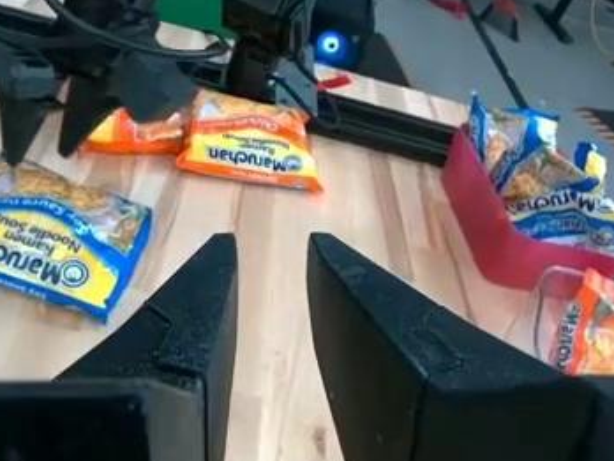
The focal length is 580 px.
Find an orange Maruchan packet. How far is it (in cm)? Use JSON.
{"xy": [611, 340], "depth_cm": 39.1}
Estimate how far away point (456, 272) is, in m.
0.531
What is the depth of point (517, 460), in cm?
4.3
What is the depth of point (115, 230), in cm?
43.7
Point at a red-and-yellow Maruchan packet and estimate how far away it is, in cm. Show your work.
Pixel: (246, 135)
Edge pixels: (187, 128), (311, 155)
Size in the image = √((311 − 187)² + (155 − 128)²) = 127 px
True size ≈ 12.8 cm
Distance from the camera = focal length × true size / size in the image = 580 × 12.8 / 127 = 58.5 cm
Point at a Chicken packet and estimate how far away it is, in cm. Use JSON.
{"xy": [43, 234], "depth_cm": 40.7}
